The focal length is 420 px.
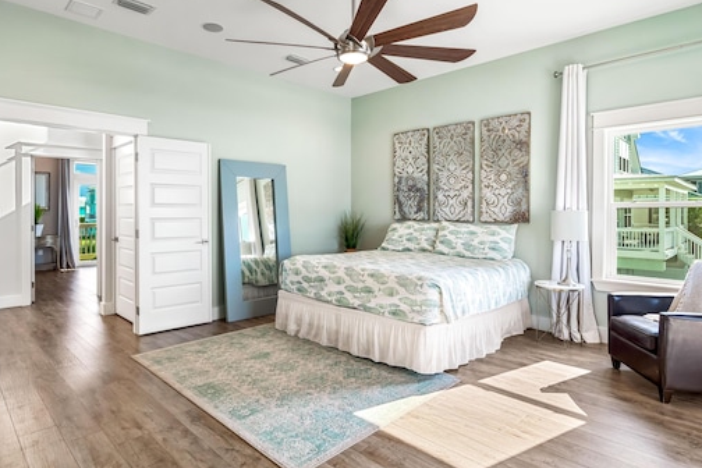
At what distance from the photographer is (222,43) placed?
4.50 meters

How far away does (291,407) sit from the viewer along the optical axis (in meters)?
2.90

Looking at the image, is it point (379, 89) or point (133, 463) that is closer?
point (133, 463)

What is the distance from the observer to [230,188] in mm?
5193

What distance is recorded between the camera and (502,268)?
429 cm

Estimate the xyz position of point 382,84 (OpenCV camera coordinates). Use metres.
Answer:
(0.45, -2.17, 5.95)

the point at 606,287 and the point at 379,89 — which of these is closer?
the point at 606,287

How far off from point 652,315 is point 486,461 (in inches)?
88.9

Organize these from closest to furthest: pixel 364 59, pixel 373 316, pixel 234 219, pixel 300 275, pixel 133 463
pixel 133 463 → pixel 364 59 → pixel 373 316 → pixel 300 275 → pixel 234 219

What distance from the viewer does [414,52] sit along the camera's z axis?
3.07 m

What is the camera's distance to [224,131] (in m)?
5.19

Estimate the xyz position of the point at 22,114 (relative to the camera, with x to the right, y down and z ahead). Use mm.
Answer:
(-2965, -1079, 3673)

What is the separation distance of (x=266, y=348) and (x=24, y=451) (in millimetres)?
2013

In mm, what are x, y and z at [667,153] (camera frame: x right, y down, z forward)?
(3094, -790, 4106)

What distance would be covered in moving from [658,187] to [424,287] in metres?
2.73

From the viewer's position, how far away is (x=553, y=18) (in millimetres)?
3922

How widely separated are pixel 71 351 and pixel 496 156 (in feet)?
16.2

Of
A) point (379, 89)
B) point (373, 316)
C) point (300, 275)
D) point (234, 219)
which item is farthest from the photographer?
point (379, 89)

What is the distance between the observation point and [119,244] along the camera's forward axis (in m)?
5.20

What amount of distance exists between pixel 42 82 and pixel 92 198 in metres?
7.99

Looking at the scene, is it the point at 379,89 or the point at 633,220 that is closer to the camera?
the point at 633,220

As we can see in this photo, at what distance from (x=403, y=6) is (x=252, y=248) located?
336 centimetres

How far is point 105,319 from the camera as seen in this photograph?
512 centimetres
